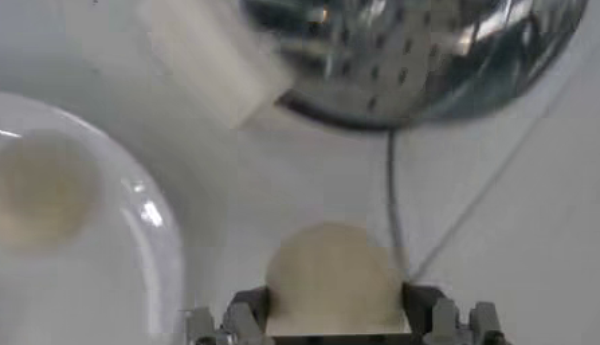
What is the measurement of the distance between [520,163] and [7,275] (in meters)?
0.591

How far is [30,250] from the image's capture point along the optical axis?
1.290 feet

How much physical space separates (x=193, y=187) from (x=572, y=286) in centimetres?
56.3

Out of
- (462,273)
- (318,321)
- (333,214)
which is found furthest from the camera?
(462,273)

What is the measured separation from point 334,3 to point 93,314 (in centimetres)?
34.2

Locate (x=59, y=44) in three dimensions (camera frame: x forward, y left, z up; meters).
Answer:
(0.402, 0.208, 0.110)

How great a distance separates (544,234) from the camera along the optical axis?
60.1 centimetres

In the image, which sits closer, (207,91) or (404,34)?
(207,91)

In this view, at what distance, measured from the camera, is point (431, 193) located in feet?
1.762

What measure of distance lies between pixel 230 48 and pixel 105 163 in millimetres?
205

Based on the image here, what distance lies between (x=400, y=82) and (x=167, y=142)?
22.9cm

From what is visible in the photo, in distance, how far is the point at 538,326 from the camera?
0.604m

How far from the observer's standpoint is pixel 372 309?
22.2cm

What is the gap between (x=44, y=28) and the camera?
1.305ft

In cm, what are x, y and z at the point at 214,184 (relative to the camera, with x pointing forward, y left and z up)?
(44.9, 8.5, -1.3)

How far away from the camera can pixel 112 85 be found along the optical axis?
41.6 cm

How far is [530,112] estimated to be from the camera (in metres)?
0.585

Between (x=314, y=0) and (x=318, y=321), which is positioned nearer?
(x=318, y=321)

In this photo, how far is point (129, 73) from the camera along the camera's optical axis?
42.1cm

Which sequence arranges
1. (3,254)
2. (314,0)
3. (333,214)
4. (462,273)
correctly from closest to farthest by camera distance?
(314,0) < (3,254) < (333,214) < (462,273)

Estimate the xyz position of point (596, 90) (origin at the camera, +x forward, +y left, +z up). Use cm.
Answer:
(62.5, -43.3, 12.0)

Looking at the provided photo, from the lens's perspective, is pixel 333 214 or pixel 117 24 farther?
pixel 333 214

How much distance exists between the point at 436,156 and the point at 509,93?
0.250 metres
